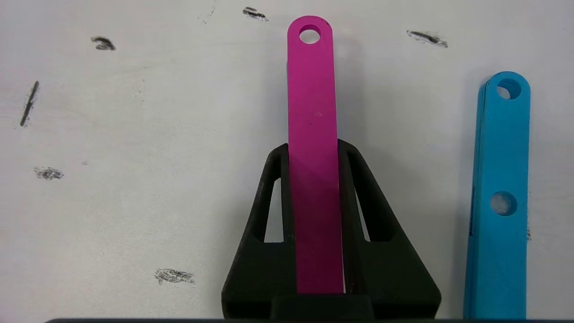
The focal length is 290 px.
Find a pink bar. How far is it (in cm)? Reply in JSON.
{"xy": [312, 147], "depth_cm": 12.2}
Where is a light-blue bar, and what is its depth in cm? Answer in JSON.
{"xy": [499, 197], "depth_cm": 12.1}
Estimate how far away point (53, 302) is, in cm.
13.1
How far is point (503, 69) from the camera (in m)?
0.137
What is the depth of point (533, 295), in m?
0.115
